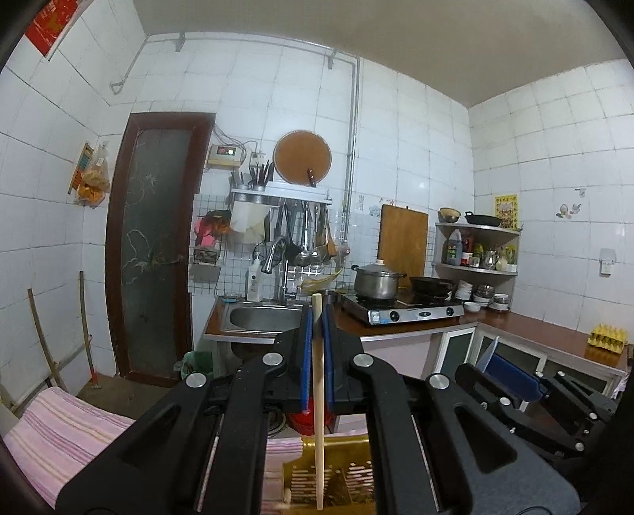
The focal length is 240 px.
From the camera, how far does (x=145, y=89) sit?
1107mm

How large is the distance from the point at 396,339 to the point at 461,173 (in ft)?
5.501

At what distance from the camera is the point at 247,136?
53.50 inches

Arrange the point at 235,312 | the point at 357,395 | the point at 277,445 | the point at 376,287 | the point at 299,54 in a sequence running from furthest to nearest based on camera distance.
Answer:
the point at 299,54
the point at 376,287
the point at 235,312
the point at 277,445
the point at 357,395

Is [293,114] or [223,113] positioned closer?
[223,113]

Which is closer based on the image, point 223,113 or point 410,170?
point 223,113

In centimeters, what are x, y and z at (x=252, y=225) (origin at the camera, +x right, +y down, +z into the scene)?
(-34.5, -14.3, 126.9)

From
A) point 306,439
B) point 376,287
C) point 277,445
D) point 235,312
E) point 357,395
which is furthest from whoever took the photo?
point 376,287

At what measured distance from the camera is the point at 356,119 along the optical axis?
1551mm

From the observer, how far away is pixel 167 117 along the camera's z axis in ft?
3.935

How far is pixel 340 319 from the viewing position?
1209 millimetres

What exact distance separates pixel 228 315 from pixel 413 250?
1343 millimetres

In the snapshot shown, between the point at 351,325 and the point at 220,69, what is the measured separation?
1.831m

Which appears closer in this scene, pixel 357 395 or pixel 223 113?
pixel 357 395

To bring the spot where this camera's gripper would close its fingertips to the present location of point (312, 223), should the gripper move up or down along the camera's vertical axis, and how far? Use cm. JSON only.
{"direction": "up", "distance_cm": 20.6}

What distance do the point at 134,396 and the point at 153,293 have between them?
29.66 inches

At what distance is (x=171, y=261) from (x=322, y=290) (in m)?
0.954

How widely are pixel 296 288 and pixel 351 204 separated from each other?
2.113 ft

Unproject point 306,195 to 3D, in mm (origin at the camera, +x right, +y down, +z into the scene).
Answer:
(-62, -340, 1427)

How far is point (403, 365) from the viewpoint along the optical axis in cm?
117.7

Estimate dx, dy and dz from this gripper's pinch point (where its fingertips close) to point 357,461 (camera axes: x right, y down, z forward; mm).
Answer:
(51, 229, 91)

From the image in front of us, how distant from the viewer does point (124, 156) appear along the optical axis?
113.9 cm

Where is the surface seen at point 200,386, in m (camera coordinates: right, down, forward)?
(-0.034, 0.039, 0.058)

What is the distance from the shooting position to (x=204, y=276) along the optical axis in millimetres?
1345

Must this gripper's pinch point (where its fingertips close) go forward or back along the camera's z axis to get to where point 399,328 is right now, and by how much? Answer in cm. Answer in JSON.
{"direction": "forward", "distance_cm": 98.8}

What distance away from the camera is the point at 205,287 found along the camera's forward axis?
1.353 m

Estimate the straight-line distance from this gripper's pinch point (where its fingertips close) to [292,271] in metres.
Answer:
1.307
